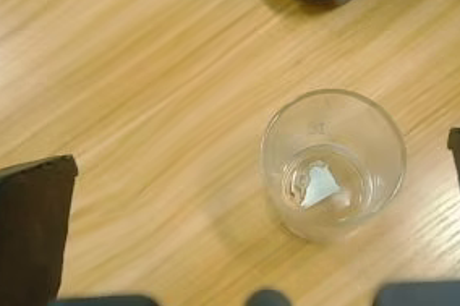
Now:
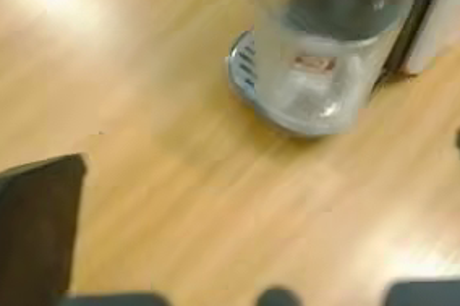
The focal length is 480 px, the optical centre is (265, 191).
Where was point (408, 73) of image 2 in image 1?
out of view
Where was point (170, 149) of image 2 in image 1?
[200, 4]
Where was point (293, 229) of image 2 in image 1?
[289, 83]
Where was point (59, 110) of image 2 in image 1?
out of view
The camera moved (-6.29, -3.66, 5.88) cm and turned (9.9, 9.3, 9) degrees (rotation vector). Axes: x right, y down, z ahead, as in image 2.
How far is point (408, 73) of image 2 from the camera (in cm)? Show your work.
Match in image 1: out of view, so can't triangulate
Estimated depth ≈ 32.0 cm
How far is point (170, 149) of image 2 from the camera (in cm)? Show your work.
Match in image 1: (200, 4)
Lens distortion: small
Without the rotation = (200, 4) rotated by (-9.9, -9.3, -9) degrees = (101, 107)
Parallax in x = 101 − 170 = -69 px
Pixels from centre = 101 − 265 = -164 px
Depth = (focal length × move right − pixels from centre × move ahead) ÷ parallax = (480 × (-6.29) − (-164) × 5.88) ÷ (-69) = (-3019.2 − (-964.32)) ÷ (-69) = -2054.88 ÷ (-69) = 29.8 cm
